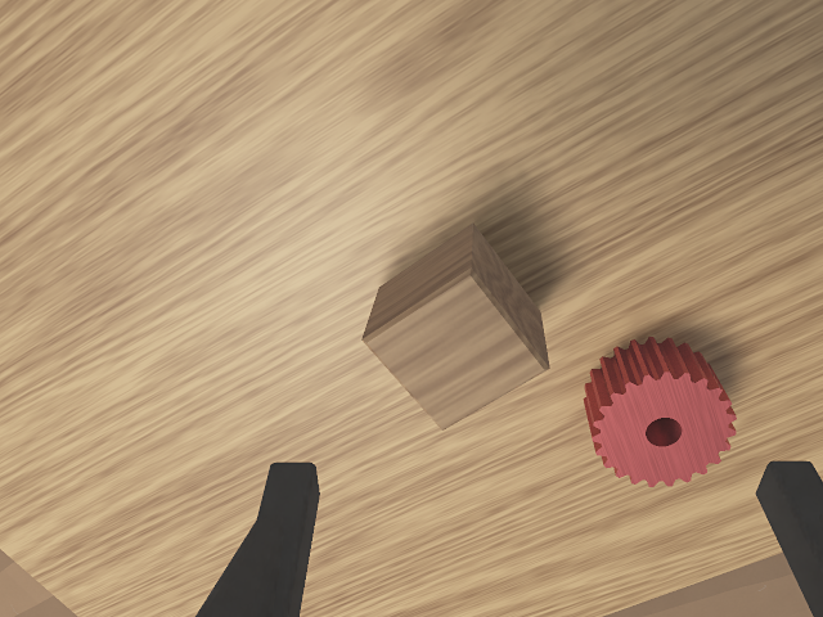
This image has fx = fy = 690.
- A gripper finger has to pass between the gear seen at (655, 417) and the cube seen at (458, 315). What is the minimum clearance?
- 0.02 meters
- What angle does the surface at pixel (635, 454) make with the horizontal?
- 0 degrees
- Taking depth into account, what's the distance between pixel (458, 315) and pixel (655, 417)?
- 0.06 meters
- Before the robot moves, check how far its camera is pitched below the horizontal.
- 63 degrees
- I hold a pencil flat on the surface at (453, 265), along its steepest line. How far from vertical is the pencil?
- 0 degrees
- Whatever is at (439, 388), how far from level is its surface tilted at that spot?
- 0 degrees
